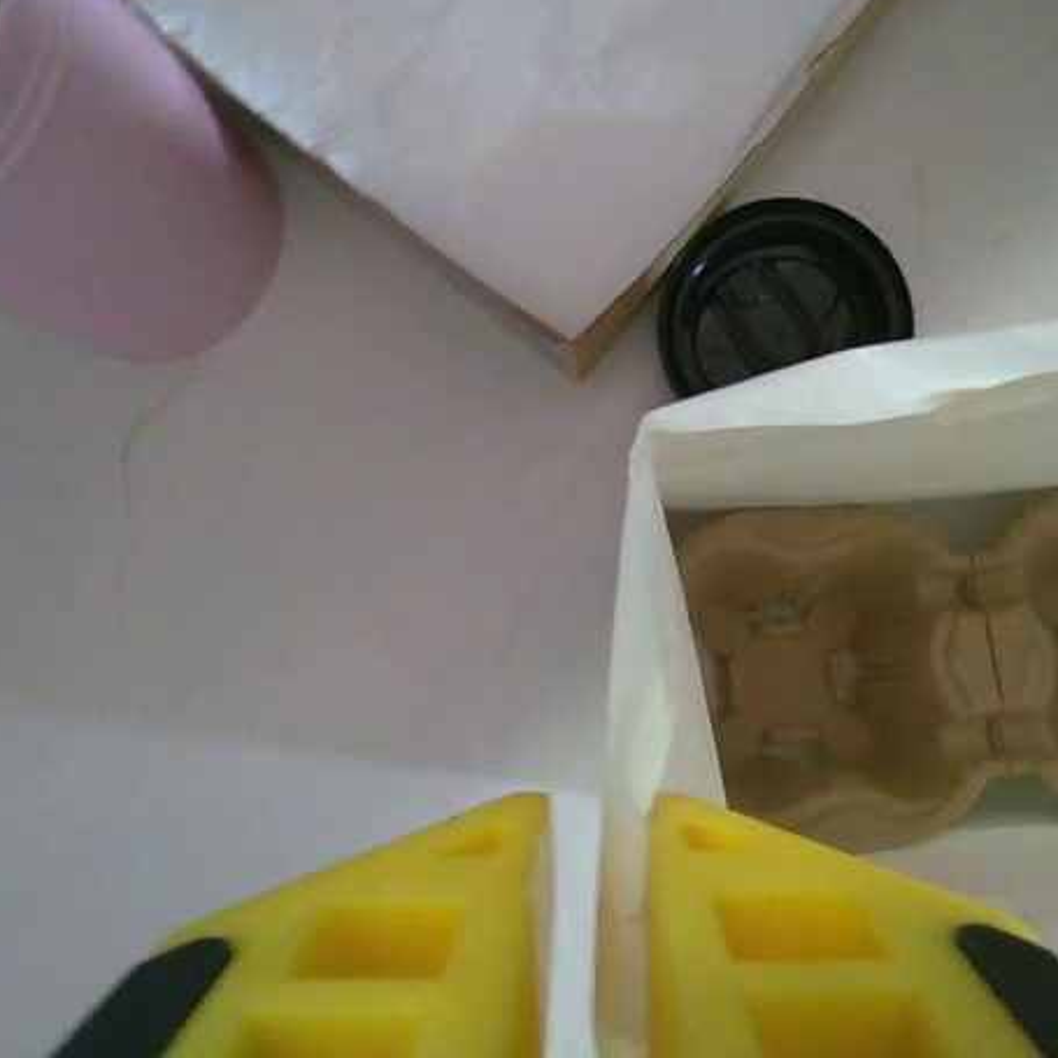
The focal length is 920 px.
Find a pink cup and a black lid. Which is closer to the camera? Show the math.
Pink cup: at (82, 191), depth ≈ 24.4 cm
Black lid: at (787, 280), depth ≈ 33.5 cm
Comparison: 24.4 < 33.5
Closer: pink cup
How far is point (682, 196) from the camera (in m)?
0.302
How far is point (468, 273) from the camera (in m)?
0.300
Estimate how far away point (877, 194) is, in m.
0.344
